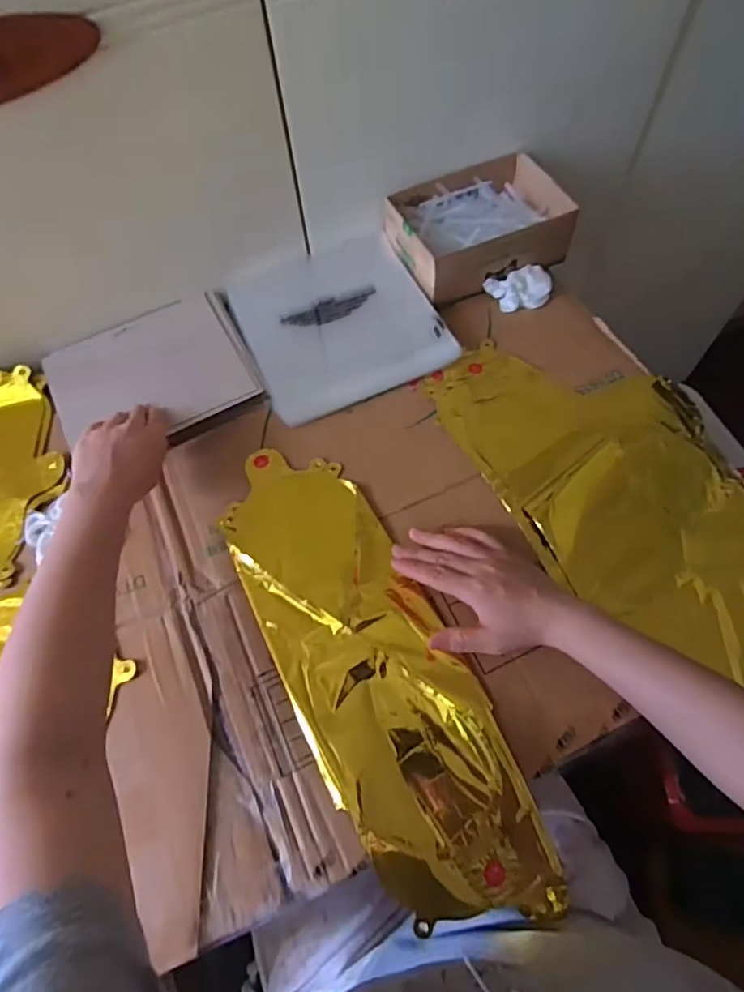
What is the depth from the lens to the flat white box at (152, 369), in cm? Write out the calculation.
Opposite edges: (57, 414), (241, 340)
True size across the view ≈ 21.5 cm
Size in the image = √((241 − 57)² + (414 − 340)²) = 198 px
Focal length ≈ 560 px
Depth = focal length × true size / size in the image = 560 × 21.5 / 198 = 60.8 cm
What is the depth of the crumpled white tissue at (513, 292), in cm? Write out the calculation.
Opposite edges: (486, 293), (551, 275)
True size across the view ≈ 7.7 cm
Size in the image = √((551 − 486)² + (293 − 275)²) = 67 px
Depth = focal length × true size / size in the image = 560 × 7.7 / 67 = 64.4 cm
